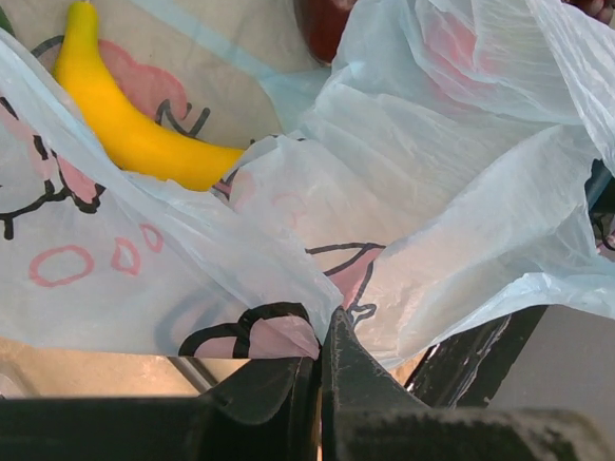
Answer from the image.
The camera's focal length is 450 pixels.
camera-nearest of the dark maroon fruit seen at (327, 19) and the spot at pixel (496, 381)	the dark maroon fruit seen at (327, 19)
depth of the spot at pixel (515, 362)	47.8 centimetres
line length the spot at pixel (151, 40) to the dark maroon fruit seen at (327, 19)	11.3 centimetres
the spot at pixel (239, 99) camera range	31.2 centimetres
camera depth of the spot at pixel (72, 73)	24.7 centimetres
the spot at pixel (303, 109) vs the spot at pixel (151, 40) nearer	the spot at pixel (151, 40)
the spot at pixel (265, 11) distance to camera	31.1 centimetres
